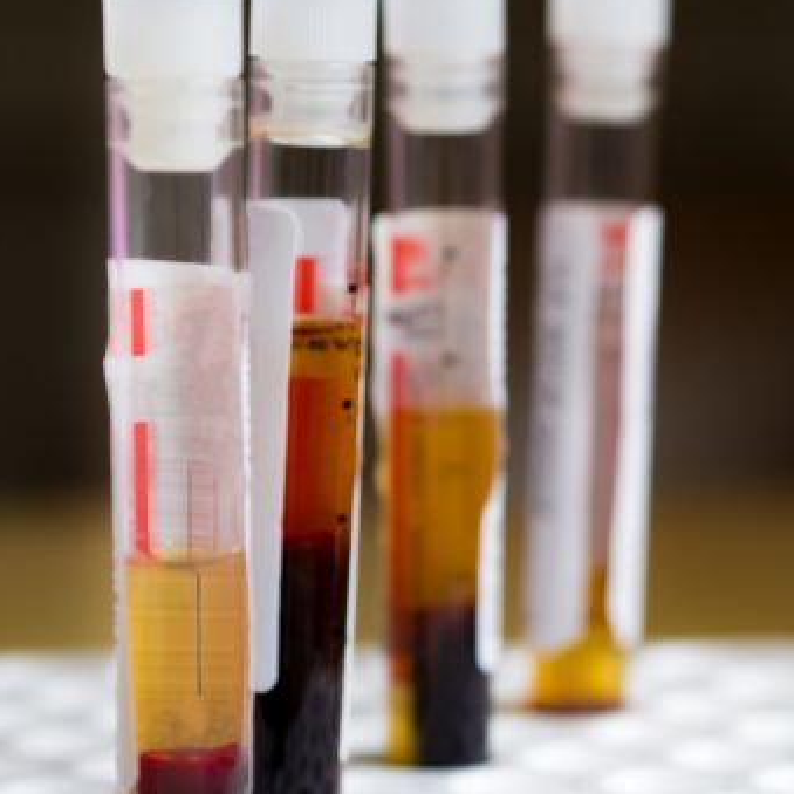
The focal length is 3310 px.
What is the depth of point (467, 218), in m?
0.372
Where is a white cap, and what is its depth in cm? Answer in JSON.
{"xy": [172, 31], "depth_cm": 32.8}
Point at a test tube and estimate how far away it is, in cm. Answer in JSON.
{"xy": [443, 357], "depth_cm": 37.3}
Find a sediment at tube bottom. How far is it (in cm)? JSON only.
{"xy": [446, 687], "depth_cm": 37.5}
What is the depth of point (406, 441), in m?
0.376
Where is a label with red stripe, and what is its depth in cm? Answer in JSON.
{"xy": [441, 359], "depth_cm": 37.3}
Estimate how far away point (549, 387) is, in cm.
39.7
